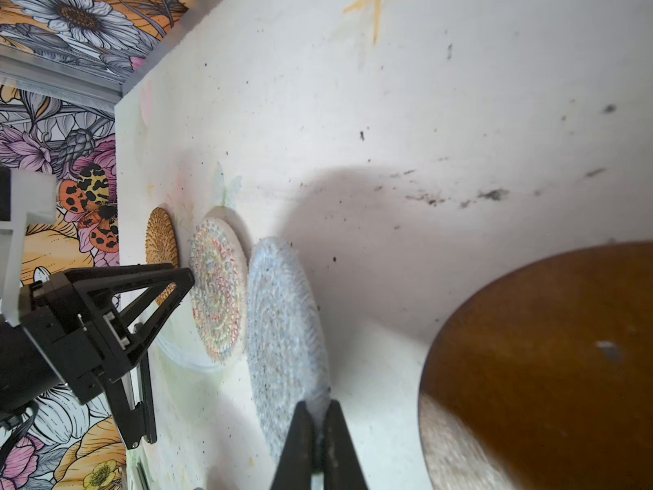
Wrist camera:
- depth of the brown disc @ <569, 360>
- Roughly 69mm.
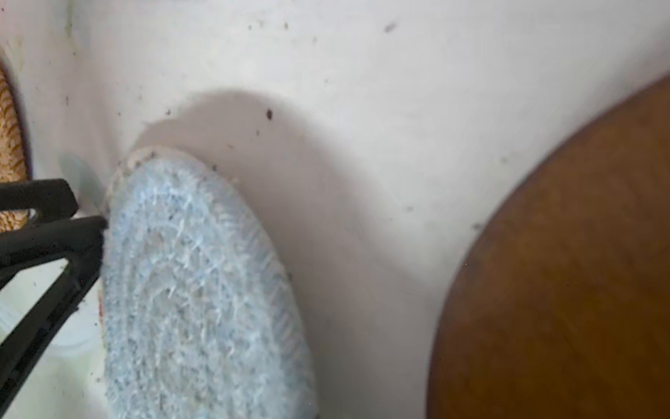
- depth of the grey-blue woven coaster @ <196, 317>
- Roughly 115mm.
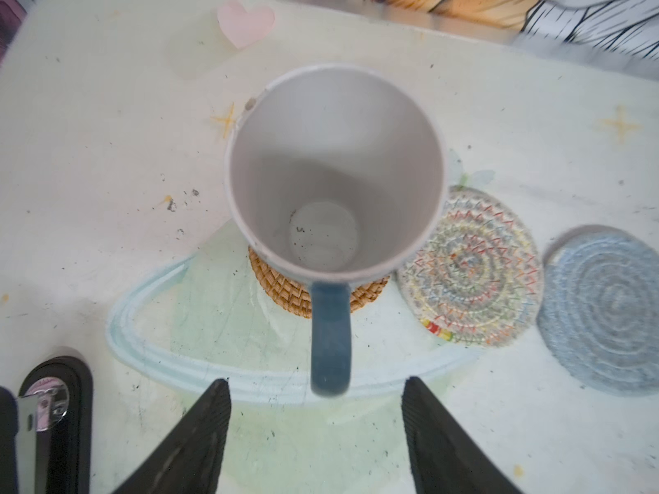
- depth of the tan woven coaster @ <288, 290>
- Roughly 194mm.
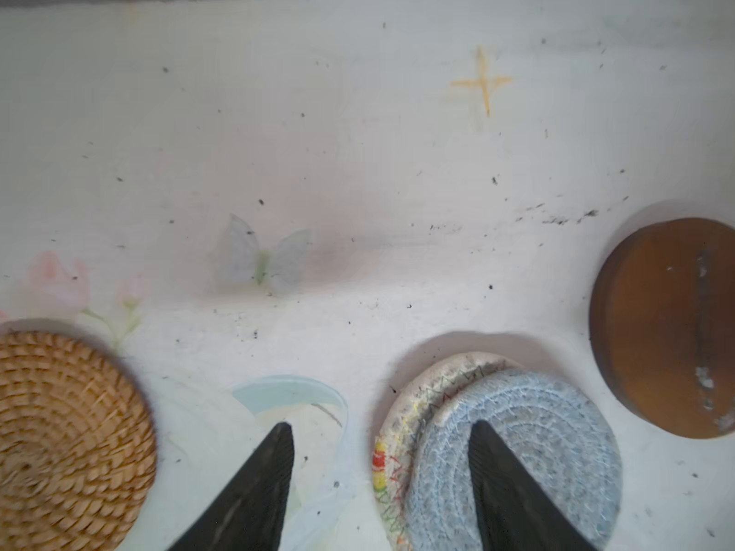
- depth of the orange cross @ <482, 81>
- Roughly 164mm.
